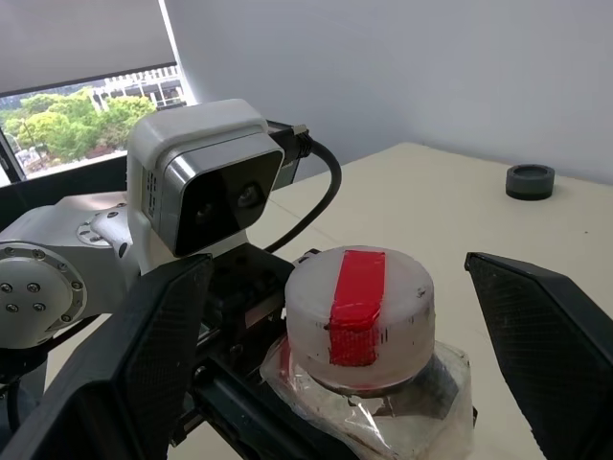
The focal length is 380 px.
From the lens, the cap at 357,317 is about 8.5 centimetres away.
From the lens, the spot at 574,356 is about 6.4 centimetres away.
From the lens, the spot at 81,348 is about 6.4 centimetres away.
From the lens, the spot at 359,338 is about 8.6 centimetres away.
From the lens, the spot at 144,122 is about 11.6 centimetres away.
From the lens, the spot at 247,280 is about 14.7 centimetres away.
